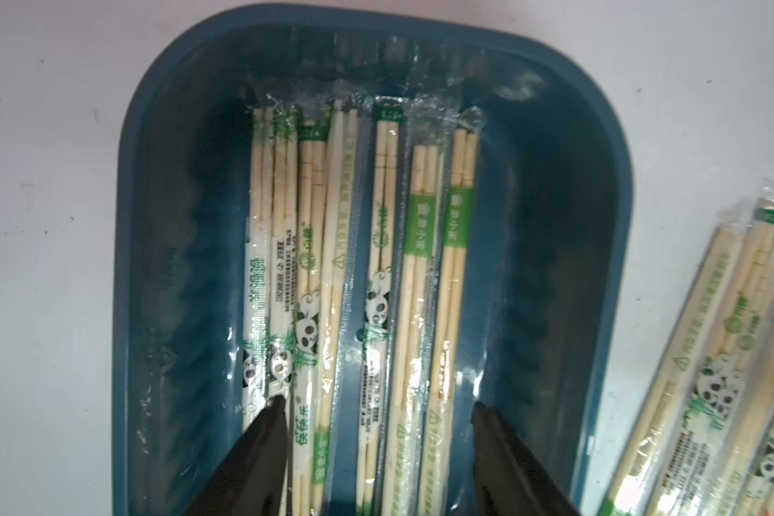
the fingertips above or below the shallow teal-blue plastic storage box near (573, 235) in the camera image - below
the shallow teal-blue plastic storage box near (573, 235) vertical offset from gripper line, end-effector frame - up by 1.7 cm
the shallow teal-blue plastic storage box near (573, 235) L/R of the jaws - right
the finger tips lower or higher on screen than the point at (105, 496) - higher
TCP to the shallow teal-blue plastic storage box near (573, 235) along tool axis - 6.4 cm
